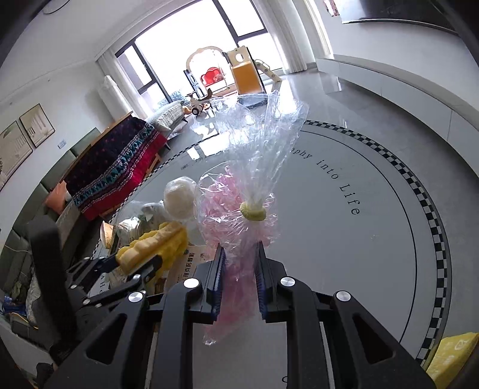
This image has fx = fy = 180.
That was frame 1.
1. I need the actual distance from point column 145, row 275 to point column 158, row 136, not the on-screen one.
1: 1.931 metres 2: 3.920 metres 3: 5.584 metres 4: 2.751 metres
1: 1.931 metres
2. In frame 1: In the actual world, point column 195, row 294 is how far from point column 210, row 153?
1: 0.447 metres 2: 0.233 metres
1: 0.447 metres
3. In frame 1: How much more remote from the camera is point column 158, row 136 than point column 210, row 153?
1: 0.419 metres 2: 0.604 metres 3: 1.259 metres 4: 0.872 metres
3: 1.259 metres
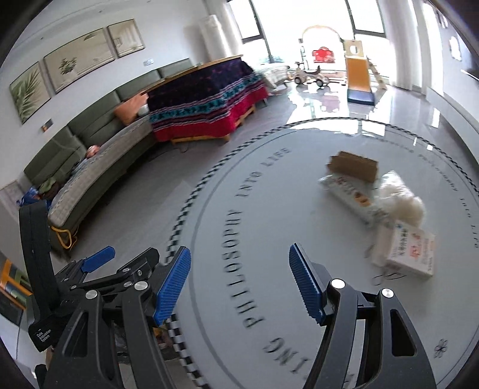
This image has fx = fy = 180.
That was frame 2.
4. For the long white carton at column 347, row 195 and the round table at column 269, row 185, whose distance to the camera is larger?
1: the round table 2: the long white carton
1: the round table
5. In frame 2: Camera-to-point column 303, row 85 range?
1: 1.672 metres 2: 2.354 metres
2: 2.354 metres
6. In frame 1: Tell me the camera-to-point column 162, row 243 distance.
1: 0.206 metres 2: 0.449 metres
1: 0.206 metres
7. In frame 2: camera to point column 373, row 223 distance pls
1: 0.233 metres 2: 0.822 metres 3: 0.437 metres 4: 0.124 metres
1: 0.233 metres
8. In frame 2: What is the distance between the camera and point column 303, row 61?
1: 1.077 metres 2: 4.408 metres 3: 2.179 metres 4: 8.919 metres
3: 2.179 metres
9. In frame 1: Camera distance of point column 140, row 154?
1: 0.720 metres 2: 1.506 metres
2: 1.506 metres
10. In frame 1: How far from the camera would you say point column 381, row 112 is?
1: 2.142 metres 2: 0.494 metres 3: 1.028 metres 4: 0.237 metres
3: 1.028 metres
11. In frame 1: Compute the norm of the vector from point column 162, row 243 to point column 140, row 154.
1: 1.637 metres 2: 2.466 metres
1: 1.637 metres
